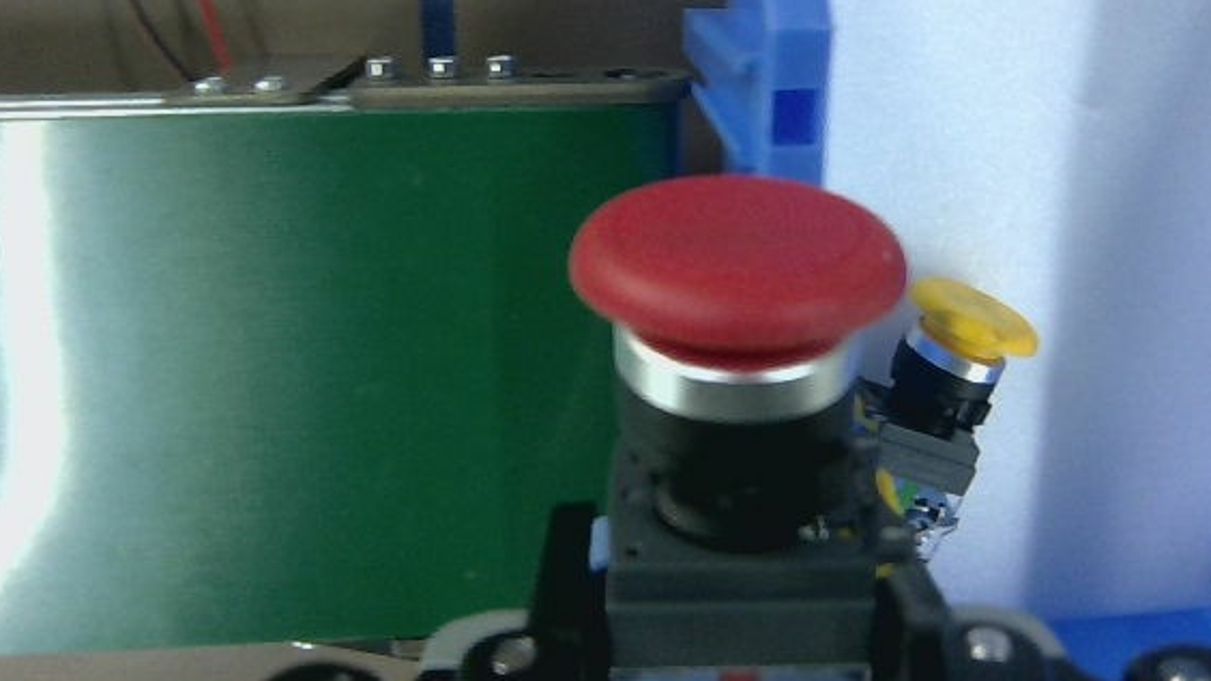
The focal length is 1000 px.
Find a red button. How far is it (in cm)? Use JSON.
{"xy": [739, 271], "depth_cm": 12.6}
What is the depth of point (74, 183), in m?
0.240
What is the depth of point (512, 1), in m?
0.302
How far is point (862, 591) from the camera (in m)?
0.124
